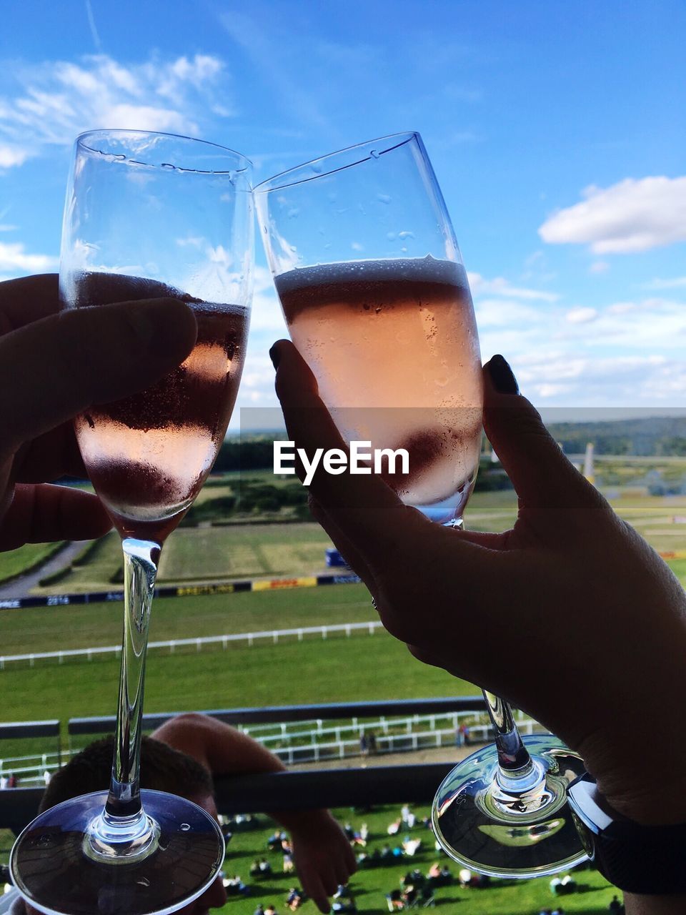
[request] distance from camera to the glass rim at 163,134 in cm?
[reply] 30.2 centimetres
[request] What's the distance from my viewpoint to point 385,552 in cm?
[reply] 27.5 centimetres
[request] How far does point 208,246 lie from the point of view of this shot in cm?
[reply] 29.3 centimetres
